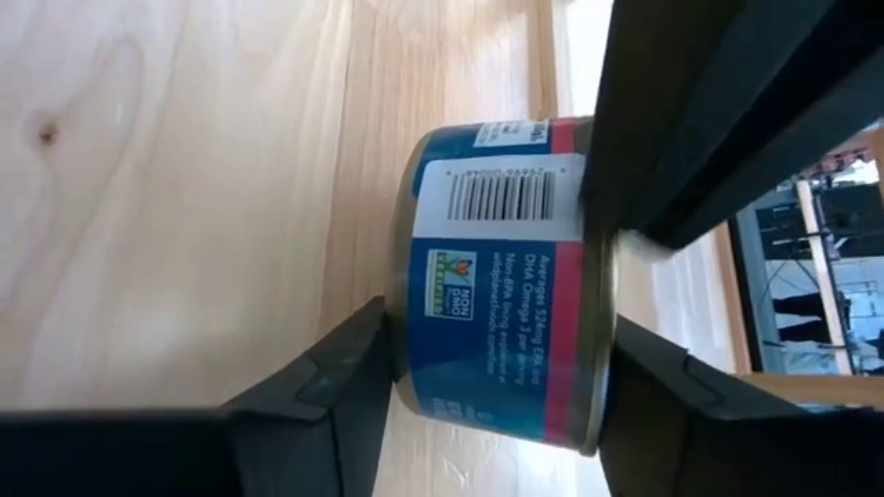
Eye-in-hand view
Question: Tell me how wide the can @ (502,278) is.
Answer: 4 centimeters

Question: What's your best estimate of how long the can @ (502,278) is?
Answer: 7 centimeters

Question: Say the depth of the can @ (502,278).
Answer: 8 centimeters

